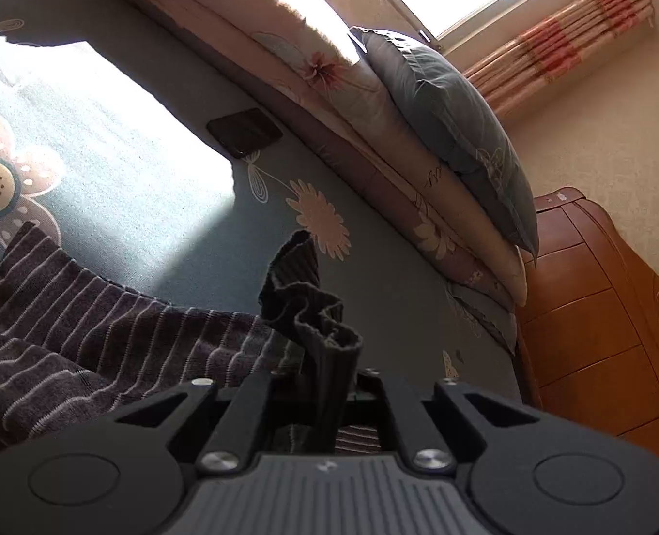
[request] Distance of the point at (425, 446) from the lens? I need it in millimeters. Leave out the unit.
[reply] 65
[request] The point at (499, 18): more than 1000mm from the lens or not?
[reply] Yes
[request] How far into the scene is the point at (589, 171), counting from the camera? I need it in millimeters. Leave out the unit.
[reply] 1439
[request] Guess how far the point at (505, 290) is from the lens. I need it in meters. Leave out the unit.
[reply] 0.995
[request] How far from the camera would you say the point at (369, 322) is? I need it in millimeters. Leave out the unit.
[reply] 535
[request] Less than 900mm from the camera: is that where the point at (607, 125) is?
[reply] No
